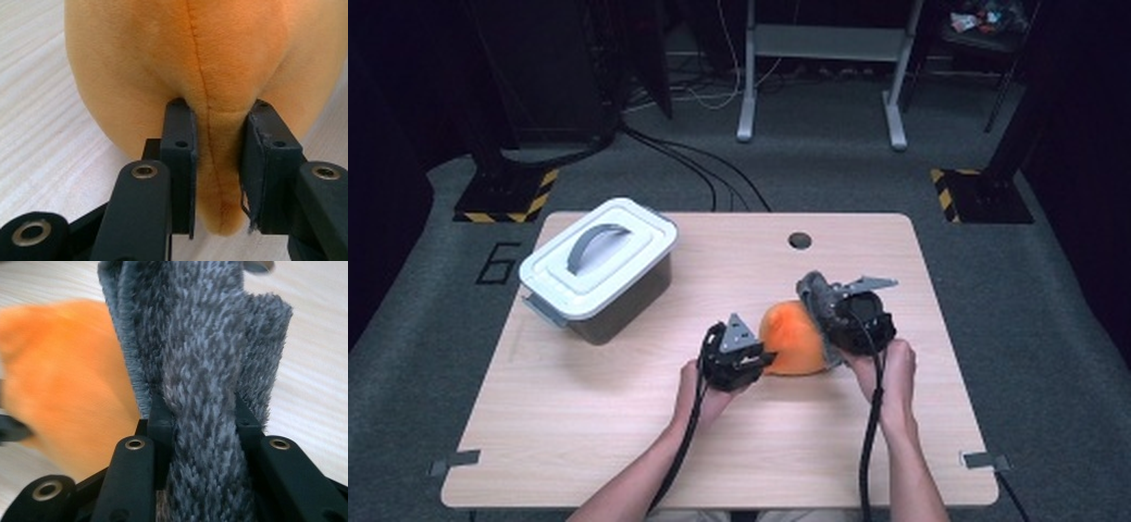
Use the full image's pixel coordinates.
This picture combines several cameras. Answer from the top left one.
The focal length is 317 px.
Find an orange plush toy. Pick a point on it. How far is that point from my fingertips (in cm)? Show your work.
Where the fingertips would meet: pixel (216, 129), depth ≈ 11.4 cm
Orange plush toy: pixel (208, 35), depth ≈ 7.8 cm
Ahead = object depth - fingertip depth = 7.8 - 11.4 = -3.6 cm
Right of the fingertips ≈ -0.5 cm
Down from the fingertips ≈ -2.5 cm
Straight-line distance = sqrt(ahead^2 + right^2 + down^2) = sqrt((-3.6)^2 + (-0.5)^2 + (-2.5)^2) = 4.4 cm
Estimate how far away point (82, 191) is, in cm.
15.3
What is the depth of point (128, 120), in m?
0.10
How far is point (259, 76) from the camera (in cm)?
8.6
